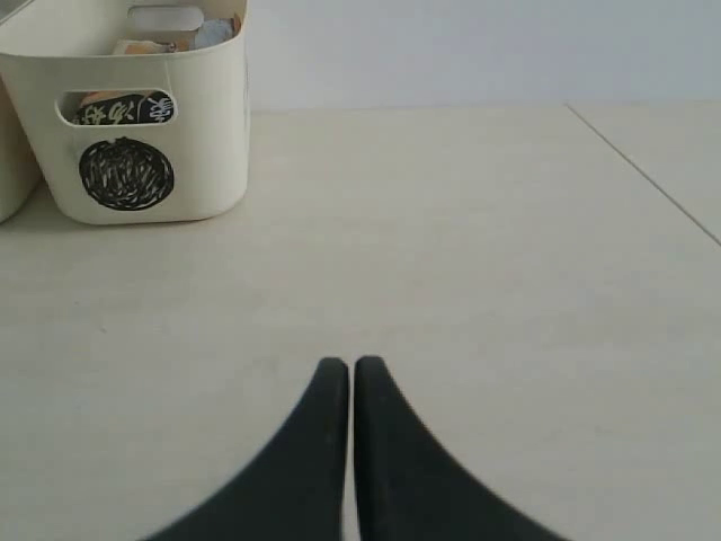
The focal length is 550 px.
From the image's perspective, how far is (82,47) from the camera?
0.552 meters

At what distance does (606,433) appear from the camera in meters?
0.312

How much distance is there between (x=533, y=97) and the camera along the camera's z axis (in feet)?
2.260

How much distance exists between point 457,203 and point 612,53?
1.062ft

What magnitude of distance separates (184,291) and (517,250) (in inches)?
10.23

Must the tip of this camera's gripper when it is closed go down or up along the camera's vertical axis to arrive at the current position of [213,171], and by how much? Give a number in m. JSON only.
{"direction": "up", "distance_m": 0.092}

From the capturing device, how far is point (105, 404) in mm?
319

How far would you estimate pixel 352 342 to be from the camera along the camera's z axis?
36.3cm

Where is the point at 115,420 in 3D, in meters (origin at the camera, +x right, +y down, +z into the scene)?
(-0.135, 0.096, 0.310)

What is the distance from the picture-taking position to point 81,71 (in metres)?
0.371

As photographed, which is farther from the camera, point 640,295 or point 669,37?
point 669,37

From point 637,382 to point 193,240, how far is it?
1.095 feet

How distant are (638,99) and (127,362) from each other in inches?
26.15

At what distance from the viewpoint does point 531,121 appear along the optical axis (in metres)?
0.659

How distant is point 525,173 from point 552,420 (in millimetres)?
298

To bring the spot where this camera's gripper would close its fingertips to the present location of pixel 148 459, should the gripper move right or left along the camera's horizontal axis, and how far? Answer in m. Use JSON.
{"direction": "left", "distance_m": 0.109}

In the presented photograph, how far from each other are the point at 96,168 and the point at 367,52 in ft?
1.105

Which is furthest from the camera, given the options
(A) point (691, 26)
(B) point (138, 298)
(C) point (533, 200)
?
(A) point (691, 26)

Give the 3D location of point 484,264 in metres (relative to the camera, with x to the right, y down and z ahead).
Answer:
(0.098, 0.013, 0.433)

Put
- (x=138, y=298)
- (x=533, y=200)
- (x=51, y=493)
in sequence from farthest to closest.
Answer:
(x=533, y=200) → (x=138, y=298) → (x=51, y=493)

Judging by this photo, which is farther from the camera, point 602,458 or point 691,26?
point 691,26

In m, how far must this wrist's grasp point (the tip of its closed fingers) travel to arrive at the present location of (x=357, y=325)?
0.256

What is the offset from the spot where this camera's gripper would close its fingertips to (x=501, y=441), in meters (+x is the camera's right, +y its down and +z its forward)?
(0.079, 0.074, 0.186)

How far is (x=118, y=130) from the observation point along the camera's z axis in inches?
15.85

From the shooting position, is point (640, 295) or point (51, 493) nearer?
point (51, 493)

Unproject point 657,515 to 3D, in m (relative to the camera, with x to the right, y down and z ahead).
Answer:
(0.146, 0.132, 0.274)

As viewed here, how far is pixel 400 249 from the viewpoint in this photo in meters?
0.445
